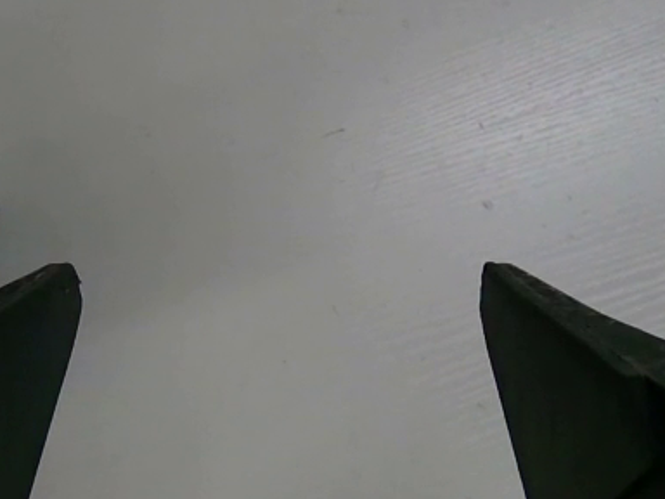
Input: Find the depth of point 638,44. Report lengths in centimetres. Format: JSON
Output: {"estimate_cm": 33.1}
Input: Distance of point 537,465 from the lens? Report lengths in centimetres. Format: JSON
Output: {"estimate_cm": 12.0}
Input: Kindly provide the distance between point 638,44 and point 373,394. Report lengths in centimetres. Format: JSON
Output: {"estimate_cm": 21.3}
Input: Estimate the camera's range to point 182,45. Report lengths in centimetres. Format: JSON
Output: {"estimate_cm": 34.8}
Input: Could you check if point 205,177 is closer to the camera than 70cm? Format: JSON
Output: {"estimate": true}
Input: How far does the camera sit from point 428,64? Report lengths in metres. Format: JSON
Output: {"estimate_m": 0.337}
